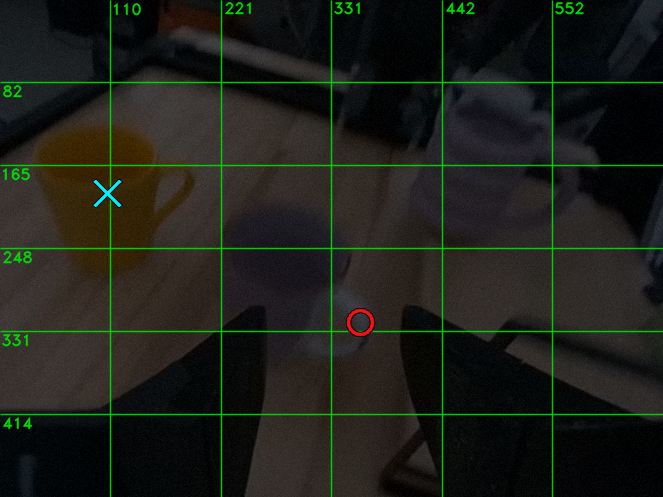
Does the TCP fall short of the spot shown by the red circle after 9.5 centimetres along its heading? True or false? true
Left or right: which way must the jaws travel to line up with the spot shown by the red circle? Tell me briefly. Right, no doubt.
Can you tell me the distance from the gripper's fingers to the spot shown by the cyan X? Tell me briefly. The fingertips are 26 centimetres from the spot shown by the cyan X.
